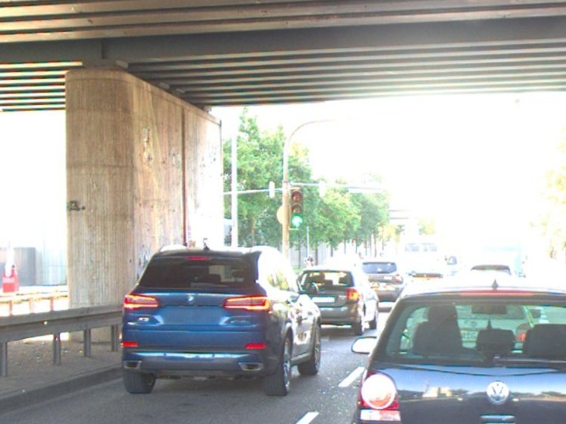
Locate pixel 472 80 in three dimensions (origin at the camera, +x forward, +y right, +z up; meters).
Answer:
(26.43, 4.08, 2.71)

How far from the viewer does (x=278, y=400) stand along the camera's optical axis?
14.3 meters

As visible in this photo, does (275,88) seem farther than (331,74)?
Yes

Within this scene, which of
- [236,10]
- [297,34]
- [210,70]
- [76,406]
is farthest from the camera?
[210,70]

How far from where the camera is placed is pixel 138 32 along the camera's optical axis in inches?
810

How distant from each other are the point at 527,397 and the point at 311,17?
14.0 m

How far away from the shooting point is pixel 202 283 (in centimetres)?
1401

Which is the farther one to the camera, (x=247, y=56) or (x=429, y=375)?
(x=247, y=56)

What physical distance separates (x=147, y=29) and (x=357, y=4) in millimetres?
3815

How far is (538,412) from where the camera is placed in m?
5.92

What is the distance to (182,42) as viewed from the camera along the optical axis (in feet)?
76.2

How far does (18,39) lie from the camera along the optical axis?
21.4m

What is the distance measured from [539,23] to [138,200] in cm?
805

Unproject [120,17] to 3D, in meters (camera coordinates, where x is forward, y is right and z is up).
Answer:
(19.37, -2.46, 2.85)

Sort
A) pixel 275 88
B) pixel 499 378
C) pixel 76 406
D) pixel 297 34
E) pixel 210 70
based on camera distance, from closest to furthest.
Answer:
pixel 499 378
pixel 76 406
pixel 297 34
pixel 210 70
pixel 275 88

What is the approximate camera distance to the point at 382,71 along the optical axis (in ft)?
81.9

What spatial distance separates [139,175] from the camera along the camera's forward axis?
23.6 m

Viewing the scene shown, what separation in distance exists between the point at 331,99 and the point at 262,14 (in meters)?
10.6

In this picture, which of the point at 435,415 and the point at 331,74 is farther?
the point at 331,74

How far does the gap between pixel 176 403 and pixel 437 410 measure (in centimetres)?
847

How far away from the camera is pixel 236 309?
1390 centimetres

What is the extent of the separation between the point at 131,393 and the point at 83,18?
7.03 metres

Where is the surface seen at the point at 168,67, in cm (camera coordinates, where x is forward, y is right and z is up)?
(2418, -217, 265)
